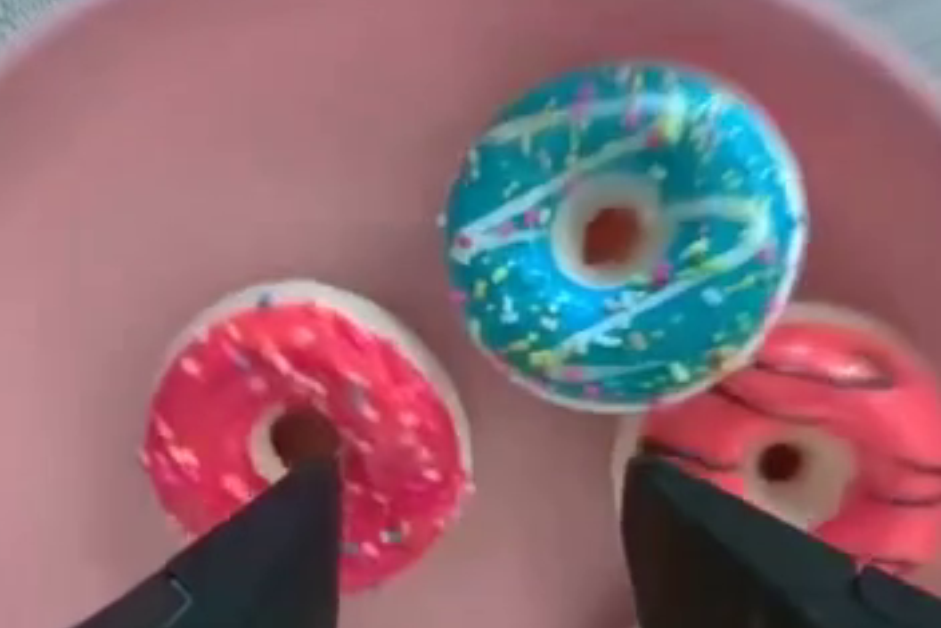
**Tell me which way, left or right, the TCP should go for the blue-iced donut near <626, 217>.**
right

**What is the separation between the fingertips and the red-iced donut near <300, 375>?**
3.6cm

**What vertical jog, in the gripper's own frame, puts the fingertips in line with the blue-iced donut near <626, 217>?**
3.3cm up

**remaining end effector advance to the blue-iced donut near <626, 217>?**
2.0cm

